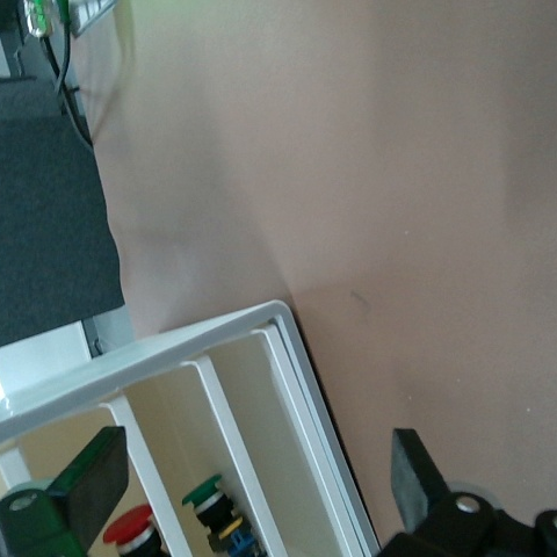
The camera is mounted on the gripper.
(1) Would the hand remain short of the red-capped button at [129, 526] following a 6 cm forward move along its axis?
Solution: yep
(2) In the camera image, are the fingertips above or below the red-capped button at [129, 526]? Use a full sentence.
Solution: The fingertips appear above the red-capped button at [129, 526] in the camera image.
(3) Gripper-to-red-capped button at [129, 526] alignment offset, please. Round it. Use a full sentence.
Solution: For the TCP to aim directly at the red-capped button at [129, 526], the required in-plane correction is 10 cm to the left and 12 cm down.
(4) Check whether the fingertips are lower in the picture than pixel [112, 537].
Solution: Nope.
